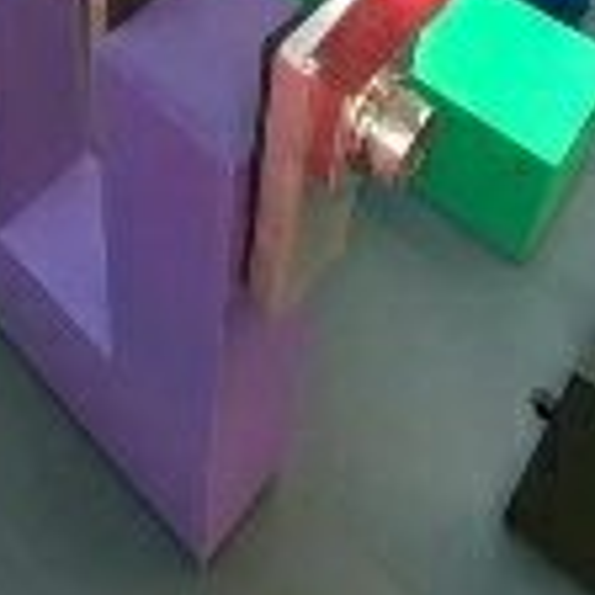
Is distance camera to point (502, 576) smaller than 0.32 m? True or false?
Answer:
true
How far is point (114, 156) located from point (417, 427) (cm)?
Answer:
Looks like 10.7 cm.
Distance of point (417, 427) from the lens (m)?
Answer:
0.227 m, roughly.
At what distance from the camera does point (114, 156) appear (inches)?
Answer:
About 6.1 in from the camera.
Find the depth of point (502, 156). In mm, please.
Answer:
I'd say 246 mm.
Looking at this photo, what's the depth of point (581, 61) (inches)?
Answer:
10.2 in from the camera.
